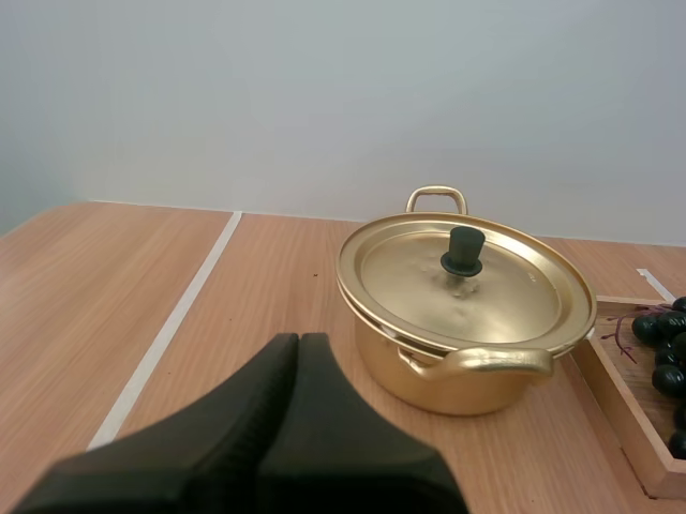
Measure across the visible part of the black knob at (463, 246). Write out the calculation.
Real span ≈ 3.2 cm
Opposite edges: (460, 275), (465, 227)
Apparent span = √((465 - 460)² + (275 - 227)²) = 48 px
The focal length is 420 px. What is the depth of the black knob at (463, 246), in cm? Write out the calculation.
Distance = focal length × real span / apparent span = 420 × 3.2 / 48 = 28.0 cm
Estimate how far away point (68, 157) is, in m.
0.481
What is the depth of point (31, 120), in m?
0.459
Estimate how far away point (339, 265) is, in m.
0.284
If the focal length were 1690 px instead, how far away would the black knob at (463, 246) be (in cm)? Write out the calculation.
Distance = focal length × real span / apparent span = 1690 × 3.2 / 48 = 112.7 cm
